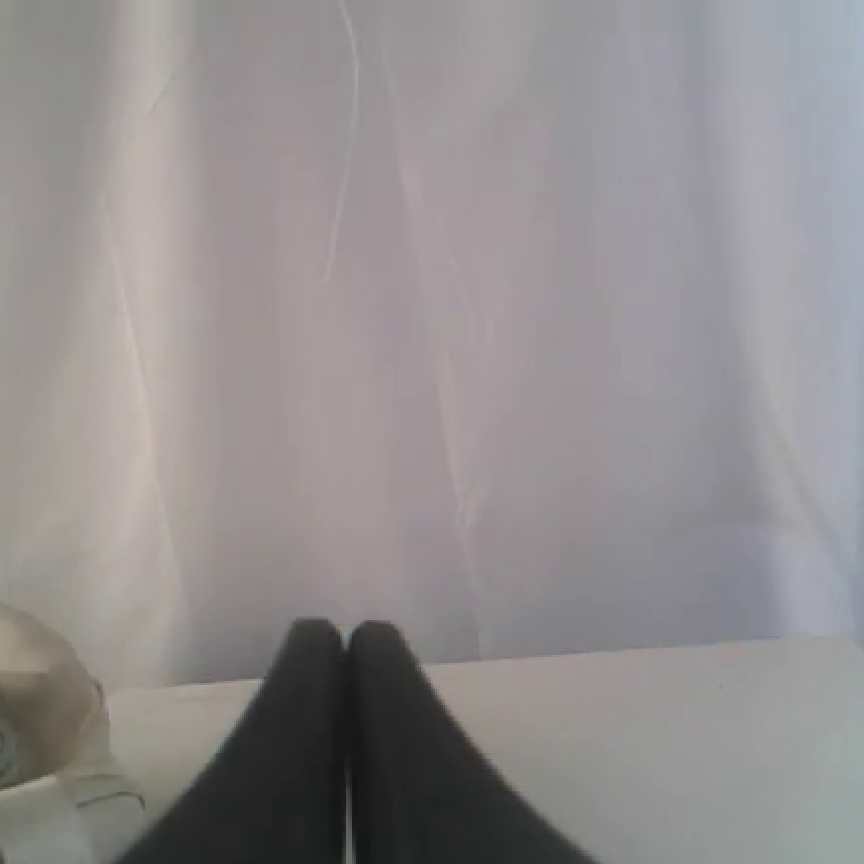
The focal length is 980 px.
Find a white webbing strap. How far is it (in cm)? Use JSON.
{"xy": [32, 819], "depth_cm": 39.2}
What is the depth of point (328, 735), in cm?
9.0
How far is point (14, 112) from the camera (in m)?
0.809
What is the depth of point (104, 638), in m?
0.862
